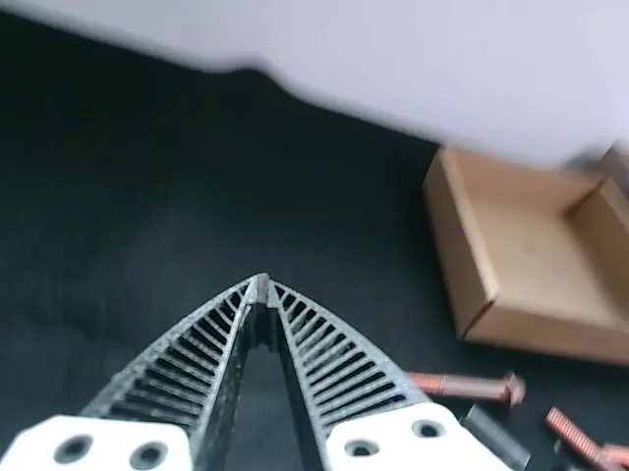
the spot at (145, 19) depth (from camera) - 15.4 inches
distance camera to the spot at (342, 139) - 15.3 inches
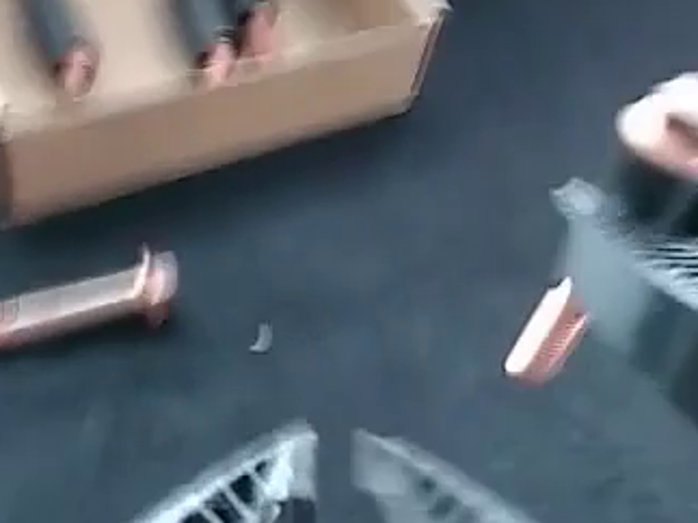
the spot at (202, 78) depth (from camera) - 11.4 inches
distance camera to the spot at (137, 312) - 11.3 inches
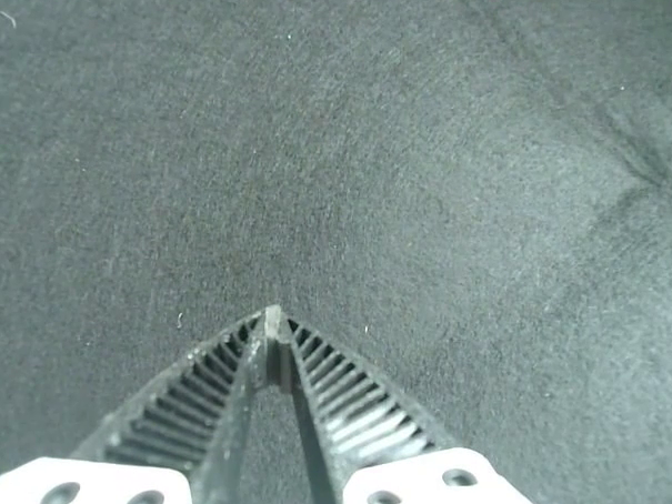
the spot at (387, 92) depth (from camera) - 7.4 inches
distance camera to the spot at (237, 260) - 6.5 inches
